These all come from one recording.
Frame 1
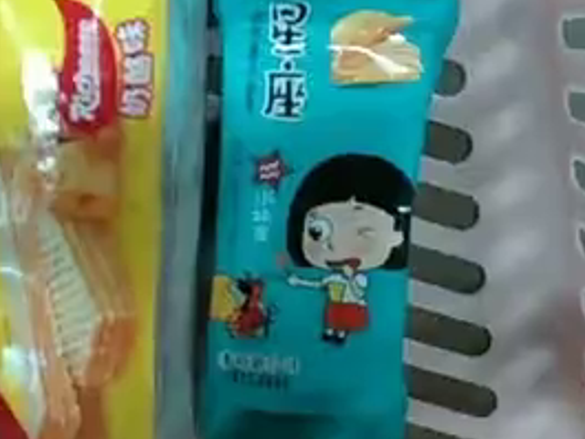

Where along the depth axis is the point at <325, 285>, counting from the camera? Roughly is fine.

Roughly 20 cm.

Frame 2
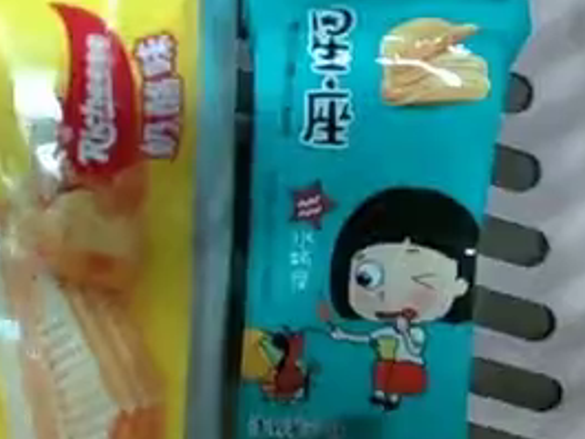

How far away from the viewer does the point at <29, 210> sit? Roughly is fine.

Roughly 10 cm.

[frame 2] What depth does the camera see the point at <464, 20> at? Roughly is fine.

Roughly 16 cm.

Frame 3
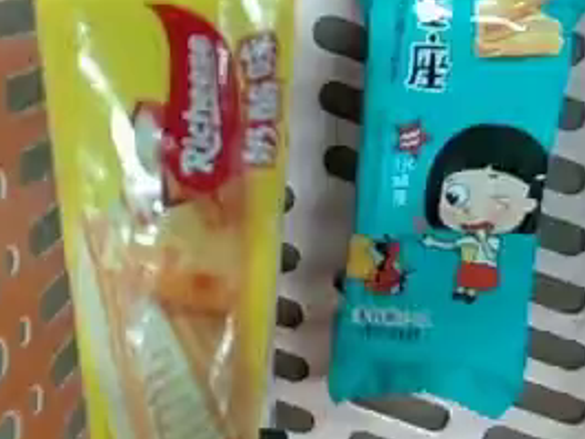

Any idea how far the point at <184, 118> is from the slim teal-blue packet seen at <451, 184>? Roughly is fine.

Roughly 12 cm.

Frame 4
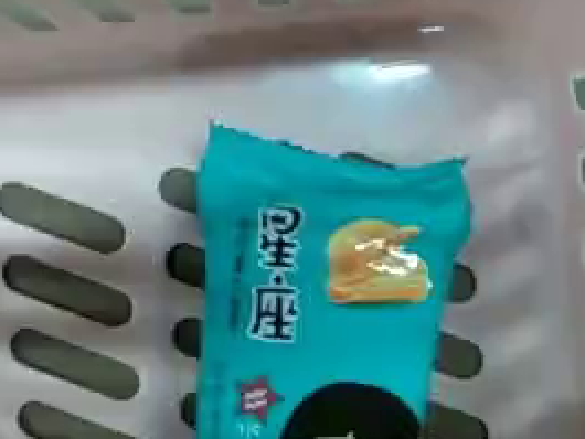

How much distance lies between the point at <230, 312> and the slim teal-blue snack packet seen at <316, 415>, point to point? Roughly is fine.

Roughly 3 cm.

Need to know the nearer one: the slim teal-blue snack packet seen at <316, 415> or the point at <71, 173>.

The slim teal-blue snack packet seen at <316, 415>.

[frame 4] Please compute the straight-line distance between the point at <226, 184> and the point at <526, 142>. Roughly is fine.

Roughly 7 cm.

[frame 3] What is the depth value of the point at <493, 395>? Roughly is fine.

Roughly 23 cm.

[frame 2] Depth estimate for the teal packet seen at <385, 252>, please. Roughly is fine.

Roughly 17 cm.

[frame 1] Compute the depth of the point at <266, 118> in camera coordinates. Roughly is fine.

Roughly 19 cm.

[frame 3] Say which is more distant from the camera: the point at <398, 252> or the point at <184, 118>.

The point at <398, 252>.

